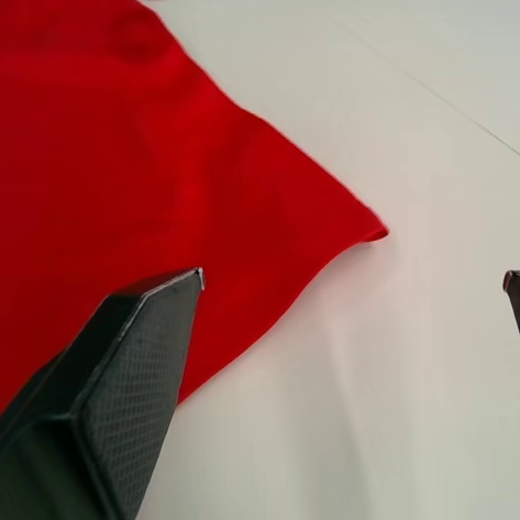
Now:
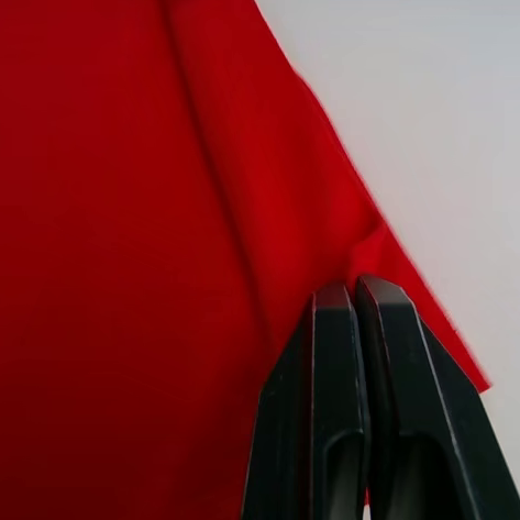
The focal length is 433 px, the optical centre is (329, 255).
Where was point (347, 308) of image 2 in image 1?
on the gripper
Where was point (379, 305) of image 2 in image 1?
on the gripper
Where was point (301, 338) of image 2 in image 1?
on the gripper
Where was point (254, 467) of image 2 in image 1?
on the gripper
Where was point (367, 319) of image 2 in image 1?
on the gripper
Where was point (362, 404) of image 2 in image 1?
on the gripper
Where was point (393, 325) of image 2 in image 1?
on the gripper
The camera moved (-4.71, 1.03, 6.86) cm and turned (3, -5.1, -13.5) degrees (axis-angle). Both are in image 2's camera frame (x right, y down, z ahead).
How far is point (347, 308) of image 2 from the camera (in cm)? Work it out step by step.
Match in image 1: it moves with the camera, so can't triangulate
Estimated depth ≈ 7.3 cm
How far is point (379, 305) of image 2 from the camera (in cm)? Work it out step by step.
Match in image 1: it moves with the camera, so can't triangulate
Estimated depth ≈ 7.2 cm
